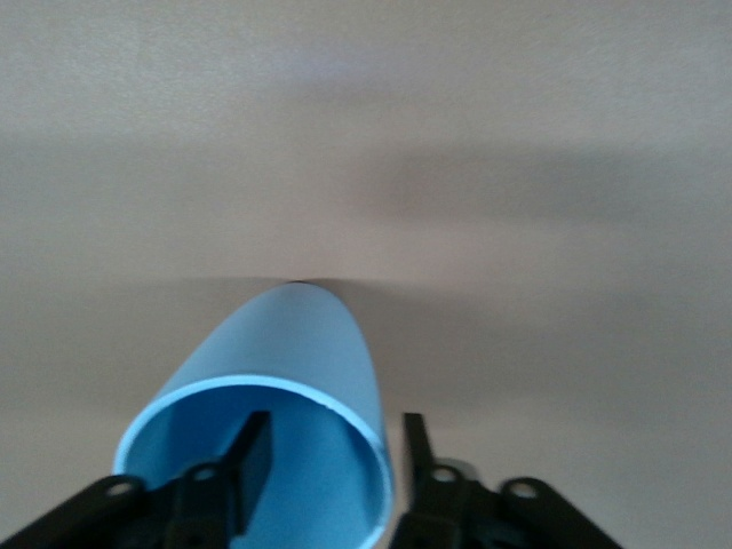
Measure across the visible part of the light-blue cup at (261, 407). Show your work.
Actual span ≈ 7.0 cm
Edge pixels: (187, 360), (393, 490)
Apparent span = √((393 − 187)² + (490 − 360)²) = 244 px
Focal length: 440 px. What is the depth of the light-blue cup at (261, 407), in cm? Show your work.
Distance = focal length × actual span ÷ apparent span = 440 × 7.0 ÷ 244 = 12.6 cm
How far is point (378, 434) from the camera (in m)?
0.116
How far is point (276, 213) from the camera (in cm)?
20.3
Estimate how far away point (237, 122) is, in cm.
19.0
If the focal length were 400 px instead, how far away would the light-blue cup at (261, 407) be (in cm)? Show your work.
Distance = focal length × actual span ÷ apparent span = 400 × 7.0 ÷ 244 = 11.5 cm
